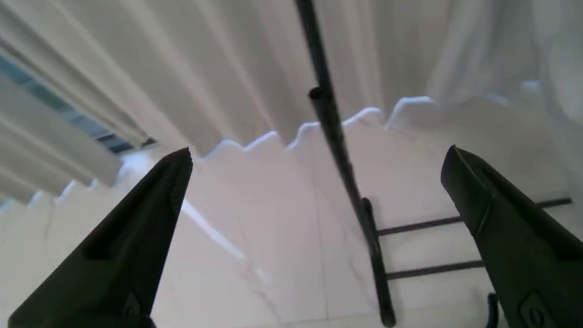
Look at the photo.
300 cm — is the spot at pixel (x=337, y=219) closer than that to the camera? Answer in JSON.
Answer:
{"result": true}
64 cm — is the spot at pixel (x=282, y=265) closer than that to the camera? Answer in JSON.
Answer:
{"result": false}
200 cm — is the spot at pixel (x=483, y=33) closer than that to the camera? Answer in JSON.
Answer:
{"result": true}
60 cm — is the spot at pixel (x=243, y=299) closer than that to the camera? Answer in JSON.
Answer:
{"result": false}
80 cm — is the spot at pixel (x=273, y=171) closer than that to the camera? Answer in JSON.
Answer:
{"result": false}
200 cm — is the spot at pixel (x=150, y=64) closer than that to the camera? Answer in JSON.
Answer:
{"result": true}
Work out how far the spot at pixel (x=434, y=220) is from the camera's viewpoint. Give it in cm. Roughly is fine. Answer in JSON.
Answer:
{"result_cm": 108}
